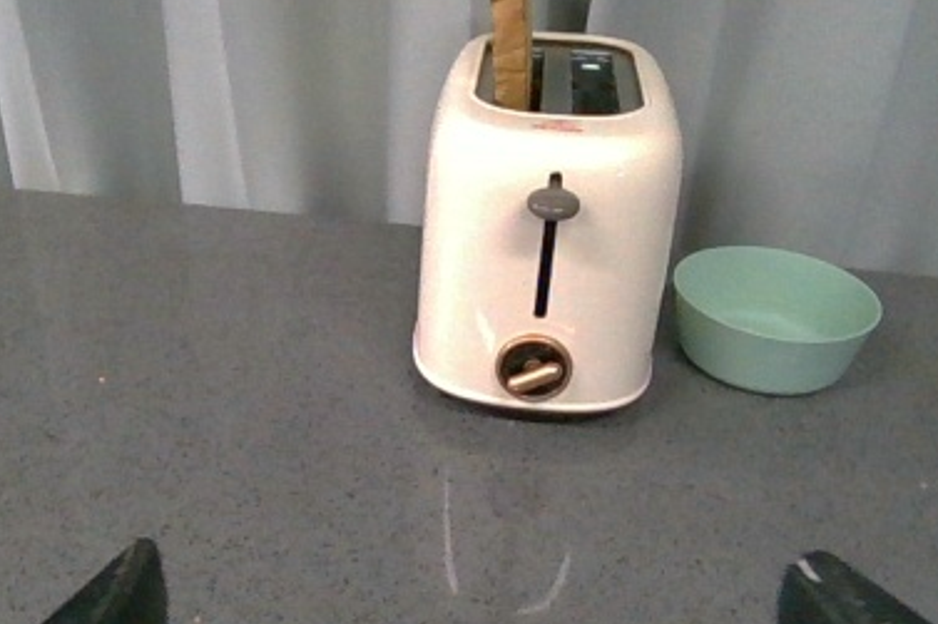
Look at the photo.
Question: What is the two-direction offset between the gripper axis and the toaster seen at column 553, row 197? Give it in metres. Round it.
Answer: Right 0.07 m, down 0.09 m.

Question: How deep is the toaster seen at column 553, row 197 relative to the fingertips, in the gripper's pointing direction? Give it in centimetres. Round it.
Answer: 35 cm.

